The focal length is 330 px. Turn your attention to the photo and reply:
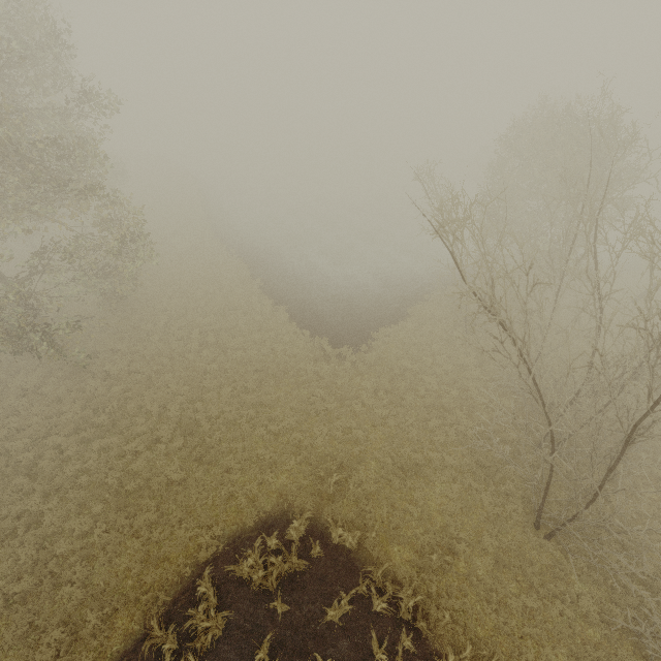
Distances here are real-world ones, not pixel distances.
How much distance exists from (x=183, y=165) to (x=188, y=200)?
1780cm

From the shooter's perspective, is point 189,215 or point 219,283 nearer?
point 219,283

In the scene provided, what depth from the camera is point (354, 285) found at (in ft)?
82.3

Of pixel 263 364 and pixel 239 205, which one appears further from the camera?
pixel 239 205

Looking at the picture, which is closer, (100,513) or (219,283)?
(100,513)

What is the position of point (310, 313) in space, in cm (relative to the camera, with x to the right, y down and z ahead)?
(-136, -115, 2228)

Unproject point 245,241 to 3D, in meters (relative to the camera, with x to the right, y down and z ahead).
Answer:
(-7.89, -8.27, 30.61)

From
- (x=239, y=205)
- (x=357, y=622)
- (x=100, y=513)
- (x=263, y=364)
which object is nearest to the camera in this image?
(x=357, y=622)

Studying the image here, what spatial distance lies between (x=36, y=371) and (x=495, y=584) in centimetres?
2243

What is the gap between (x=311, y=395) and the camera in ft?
55.1

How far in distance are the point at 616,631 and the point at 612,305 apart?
2014cm

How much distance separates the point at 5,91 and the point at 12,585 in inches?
754

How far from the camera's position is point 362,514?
12359 mm

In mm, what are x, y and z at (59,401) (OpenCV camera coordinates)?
(-13497, 3522, 16453)

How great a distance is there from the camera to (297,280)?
25.5m

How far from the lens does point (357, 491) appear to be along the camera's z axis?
12.5 meters

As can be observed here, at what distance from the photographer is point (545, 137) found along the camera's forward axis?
17.9m

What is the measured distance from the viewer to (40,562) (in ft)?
36.2

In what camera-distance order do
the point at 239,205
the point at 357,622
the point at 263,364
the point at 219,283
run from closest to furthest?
the point at 357,622 → the point at 263,364 → the point at 219,283 → the point at 239,205
